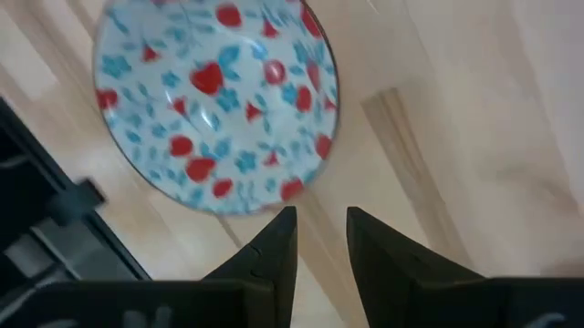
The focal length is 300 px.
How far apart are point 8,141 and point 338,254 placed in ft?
0.897

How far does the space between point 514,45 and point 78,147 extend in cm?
29.5

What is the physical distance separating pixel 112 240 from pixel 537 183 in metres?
0.320

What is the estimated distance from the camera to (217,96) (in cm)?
17.9

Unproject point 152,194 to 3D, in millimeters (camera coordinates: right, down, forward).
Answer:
(-110, 23, 232)

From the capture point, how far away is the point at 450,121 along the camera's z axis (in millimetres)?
171

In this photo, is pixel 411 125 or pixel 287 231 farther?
pixel 411 125

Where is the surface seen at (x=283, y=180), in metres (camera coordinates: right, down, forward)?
(-0.005, 0.008, 0.154)

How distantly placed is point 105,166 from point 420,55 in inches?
9.27

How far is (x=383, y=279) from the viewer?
0.072 metres

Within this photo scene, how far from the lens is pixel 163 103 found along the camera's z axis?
17.0 centimetres

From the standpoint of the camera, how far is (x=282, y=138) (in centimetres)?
17.5

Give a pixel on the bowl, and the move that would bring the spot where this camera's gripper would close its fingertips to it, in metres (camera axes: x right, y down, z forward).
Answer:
[216, 102], offset (-0.057, -0.057, 0.071)

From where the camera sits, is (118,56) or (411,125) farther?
(411,125)

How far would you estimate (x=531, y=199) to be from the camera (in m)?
0.179

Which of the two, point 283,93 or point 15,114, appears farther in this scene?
point 15,114

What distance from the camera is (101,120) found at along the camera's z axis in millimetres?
215

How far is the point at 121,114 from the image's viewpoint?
153 millimetres
